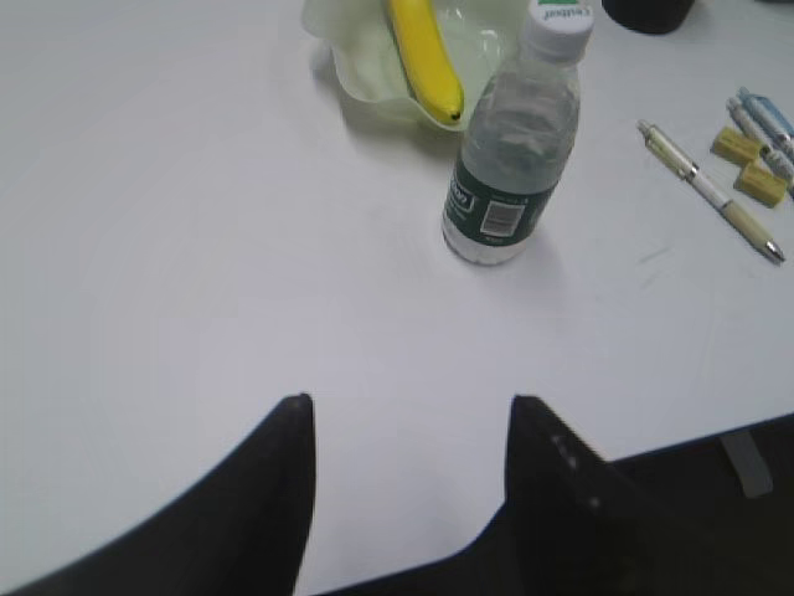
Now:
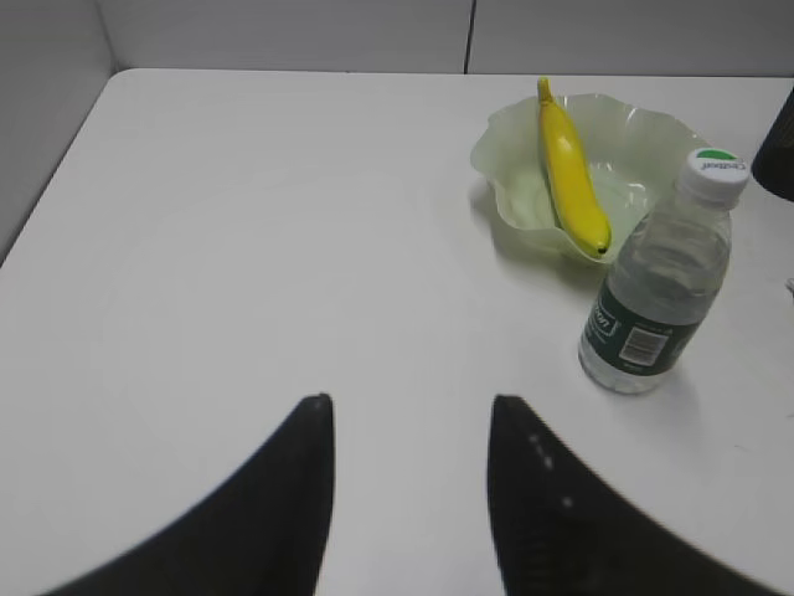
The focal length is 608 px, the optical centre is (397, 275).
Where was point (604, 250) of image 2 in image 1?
[458, 115]
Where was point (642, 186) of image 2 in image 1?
[493, 33]
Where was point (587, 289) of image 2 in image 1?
[445, 158]
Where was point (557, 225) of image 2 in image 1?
[409, 90]
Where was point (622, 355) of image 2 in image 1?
[482, 230]
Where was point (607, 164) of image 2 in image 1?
[456, 10]
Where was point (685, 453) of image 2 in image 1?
[549, 315]
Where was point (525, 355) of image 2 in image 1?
[388, 241]
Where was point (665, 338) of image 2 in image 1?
[522, 208]
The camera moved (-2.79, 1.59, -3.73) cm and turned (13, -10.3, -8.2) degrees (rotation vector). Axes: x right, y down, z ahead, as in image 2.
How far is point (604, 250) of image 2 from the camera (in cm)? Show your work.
Same point in image 1: (458, 115)
Lens distortion: small
Corrected for the turn = (458, 115) rotated by (-13, 10.3, 8.2) degrees = (581, 271)
Shift in x = 581 - 604 = -23 px
Pixels from centre = 581 - 397 = 184 px
Depth = (focal length * move right - pixels from centre * move ahead) / shift = (608 * (-2.79) - 184 * (-3.73)) / (-23) = (-1696.32 - (-686.32)) / (-23) = -1010 / (-23) = 43.9 cm
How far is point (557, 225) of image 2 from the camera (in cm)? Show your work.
Same point in image 1: (409, 90)
Lens distortion: small
Corrected for the turn = (409, 90) rotated by (-13, 10.3, 8.2) degrees = (534, 242)
Shift in x = 534 - 557 = -23 px
Pixels from centre = 534 - 397 = 137 px
Depth = (focal length * move right - pixels from centre * move ahead) / shift = (608 * (-2.79) - 137 * (-3.73)) / (-23) = (-1696.32 - (-511.01)) / (-23) = -1185.31 / (-23) = 51.5 cm
